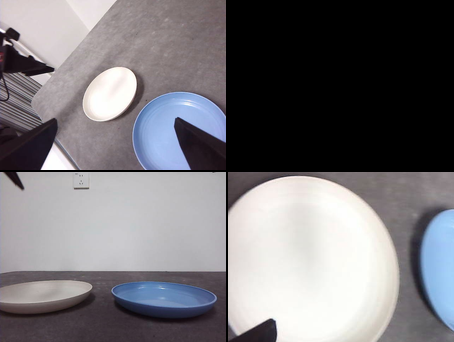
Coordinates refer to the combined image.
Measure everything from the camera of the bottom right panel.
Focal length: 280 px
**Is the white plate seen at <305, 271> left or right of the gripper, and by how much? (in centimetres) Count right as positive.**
-8.5

